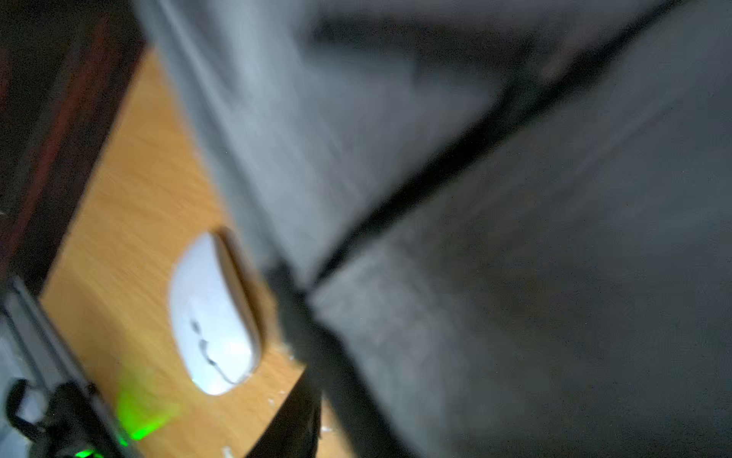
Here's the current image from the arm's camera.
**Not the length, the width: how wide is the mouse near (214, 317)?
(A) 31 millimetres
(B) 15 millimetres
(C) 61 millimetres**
C

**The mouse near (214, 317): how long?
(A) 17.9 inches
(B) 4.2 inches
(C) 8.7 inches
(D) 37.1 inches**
B

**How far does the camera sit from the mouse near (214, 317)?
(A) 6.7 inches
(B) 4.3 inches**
A

